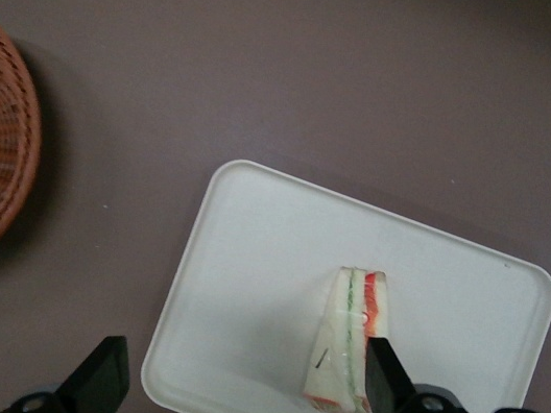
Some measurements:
<question>How far is it from the spot at (38, 354) over to the spot at (16, 106), in centimetres? A rough figure will do.</question>
<answer>roughly 25 centimeters</answer>
<question>From the spot at (541, 93), how far is the spot at (353, 132), in centimetres? A rough figure will do.</question>
<answer>roughly 21 centimeters</answer>
<question>For this image, is the spot at (511, 291) less than 21 centimeters away from the camera? Write 1 for yes and 0 for no.</question>
<answer>0</answer>
<question>How far apart are the spot at (511, 291) and the spot at (315, 299) in real space, point to point, in centimetres? A rough figure will do.</question>
<answer>roughly 20 centimeters</answer>
<question>distance camera the spot at (541, 93)
(in centimetres) A rough figure will do.</question>
<answer>roughly 43 centimeters</answer>
<question>How far does the spot at (38, 354) lie from the point of view of this shot, in centimetres? A rough figure will do.</question>
<answer>roughly 42 centimeters</answer>
